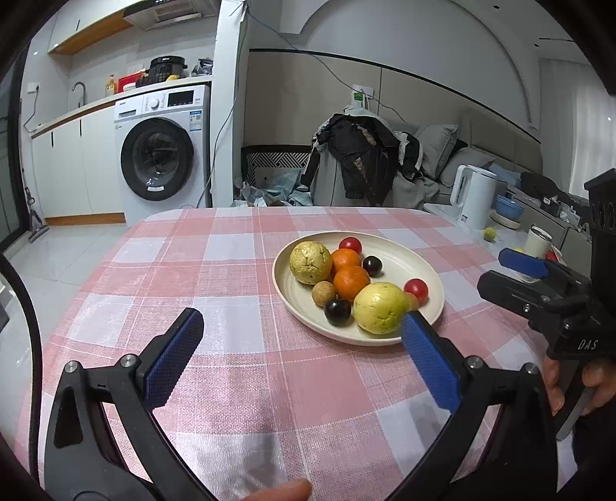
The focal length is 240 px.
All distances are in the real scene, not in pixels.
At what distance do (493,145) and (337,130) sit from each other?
6.142ft

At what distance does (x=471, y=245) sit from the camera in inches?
15.26

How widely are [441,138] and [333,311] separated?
1505mm

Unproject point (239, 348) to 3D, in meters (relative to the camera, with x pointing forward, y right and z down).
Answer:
(0.186, -0.054, 0.093)

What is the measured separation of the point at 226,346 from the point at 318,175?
1301 mm

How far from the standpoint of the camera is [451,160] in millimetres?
1296

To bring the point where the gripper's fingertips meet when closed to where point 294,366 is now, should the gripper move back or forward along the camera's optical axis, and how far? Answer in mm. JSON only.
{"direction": "forward", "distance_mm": 44}

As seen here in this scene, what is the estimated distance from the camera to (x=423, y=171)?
115.2 centimetres

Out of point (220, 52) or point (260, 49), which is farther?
point (260, 49)

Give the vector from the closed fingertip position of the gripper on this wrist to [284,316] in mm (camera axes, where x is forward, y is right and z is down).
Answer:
(94, -17, 39)

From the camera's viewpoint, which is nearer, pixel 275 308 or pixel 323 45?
pixel 275 308

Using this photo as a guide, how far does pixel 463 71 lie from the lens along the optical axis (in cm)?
140.5

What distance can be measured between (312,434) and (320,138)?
3.739 ft

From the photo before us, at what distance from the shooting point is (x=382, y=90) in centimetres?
148.9

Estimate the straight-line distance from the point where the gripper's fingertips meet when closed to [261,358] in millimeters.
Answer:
86

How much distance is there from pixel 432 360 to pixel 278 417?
4.68 inches

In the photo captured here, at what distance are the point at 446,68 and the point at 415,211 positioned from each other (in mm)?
2013

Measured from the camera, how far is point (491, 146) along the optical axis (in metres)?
1.613

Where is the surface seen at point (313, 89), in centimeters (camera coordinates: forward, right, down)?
(145.7, 8.2, -109.5)

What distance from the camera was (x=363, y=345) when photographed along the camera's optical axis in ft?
0.641

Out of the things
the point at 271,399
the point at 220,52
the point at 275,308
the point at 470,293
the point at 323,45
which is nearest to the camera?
the point at 271,399

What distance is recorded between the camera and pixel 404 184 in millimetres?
1080

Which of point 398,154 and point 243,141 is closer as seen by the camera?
point 398,154

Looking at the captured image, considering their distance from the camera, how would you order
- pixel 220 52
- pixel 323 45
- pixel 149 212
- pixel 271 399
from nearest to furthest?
pixel 271 399 → pixel 220 52 → pixel 149 212 → pixel 323 45

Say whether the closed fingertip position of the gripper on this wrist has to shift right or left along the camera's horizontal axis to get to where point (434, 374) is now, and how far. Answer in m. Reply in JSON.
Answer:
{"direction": "right", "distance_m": 0.051}

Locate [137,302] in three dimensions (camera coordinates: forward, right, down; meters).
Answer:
(0.211, -0.184, 0.069)

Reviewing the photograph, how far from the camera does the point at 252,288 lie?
0.258m
